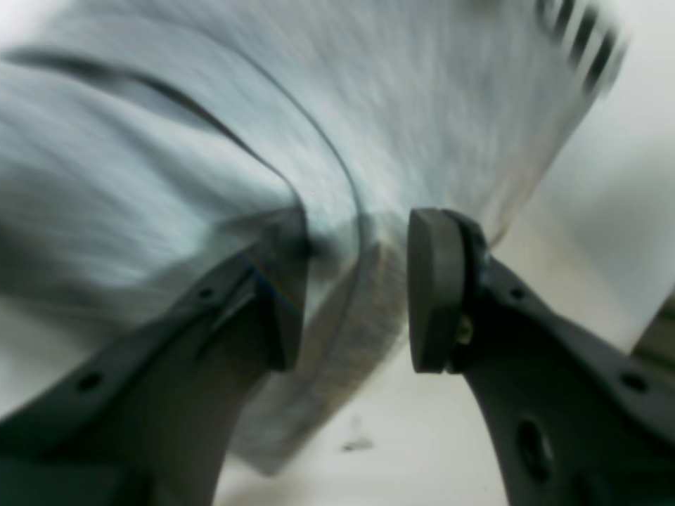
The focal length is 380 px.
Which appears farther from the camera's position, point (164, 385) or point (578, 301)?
point (578, 301)

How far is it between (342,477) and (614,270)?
16.6 centimetres

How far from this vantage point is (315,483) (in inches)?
6.72

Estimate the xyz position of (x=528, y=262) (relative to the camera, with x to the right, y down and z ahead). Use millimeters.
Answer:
(91, 4, 174)

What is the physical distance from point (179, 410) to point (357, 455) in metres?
0.123

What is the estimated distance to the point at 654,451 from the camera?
0.044 meters

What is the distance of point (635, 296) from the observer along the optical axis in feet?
0.608

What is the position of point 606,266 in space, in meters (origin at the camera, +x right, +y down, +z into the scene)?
(0.135, 0.007, 0.180)

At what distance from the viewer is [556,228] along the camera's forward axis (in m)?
0.174

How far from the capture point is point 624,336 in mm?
188

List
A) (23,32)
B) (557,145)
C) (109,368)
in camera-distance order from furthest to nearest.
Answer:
(557,145) → (23,32) → (109,368)

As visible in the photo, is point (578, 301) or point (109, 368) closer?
point (109, 368)

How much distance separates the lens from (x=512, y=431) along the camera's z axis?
76mm

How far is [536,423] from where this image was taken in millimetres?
68

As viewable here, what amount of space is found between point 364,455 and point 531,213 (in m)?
0.134

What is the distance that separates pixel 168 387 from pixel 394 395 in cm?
11.8

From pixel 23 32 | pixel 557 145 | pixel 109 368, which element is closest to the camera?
pixel 109 368

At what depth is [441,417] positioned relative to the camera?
169 mm

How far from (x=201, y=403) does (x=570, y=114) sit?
7.14 inches

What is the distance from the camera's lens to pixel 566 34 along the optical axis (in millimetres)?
154

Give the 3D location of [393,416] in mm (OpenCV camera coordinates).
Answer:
(25, 72, 166)

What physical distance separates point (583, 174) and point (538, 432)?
150 mm

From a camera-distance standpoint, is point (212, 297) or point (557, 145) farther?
point (557, 145)
